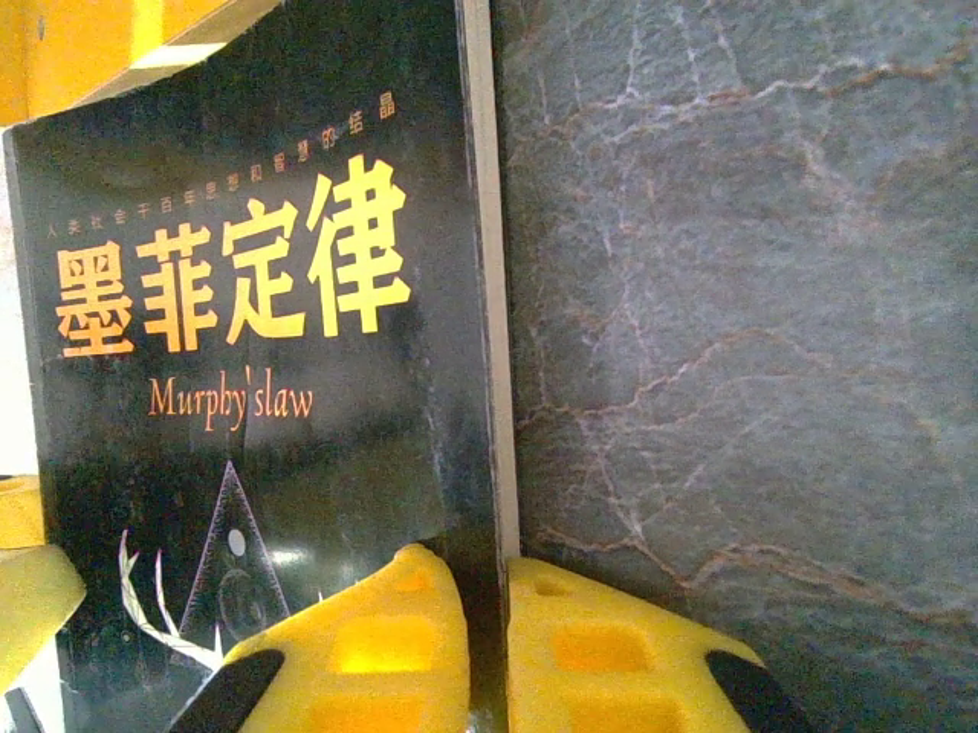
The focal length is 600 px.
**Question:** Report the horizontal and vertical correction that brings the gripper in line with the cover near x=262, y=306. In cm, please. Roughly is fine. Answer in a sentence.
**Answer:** Aligning the claw with the cover near x=262, y=306 in the tool frame takes 4 cm to the left and 3 cm up.

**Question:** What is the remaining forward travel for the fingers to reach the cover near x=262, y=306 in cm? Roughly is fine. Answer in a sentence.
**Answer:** To be level with the cover near x=262, y=306, the gripper must still advance 3 cm.

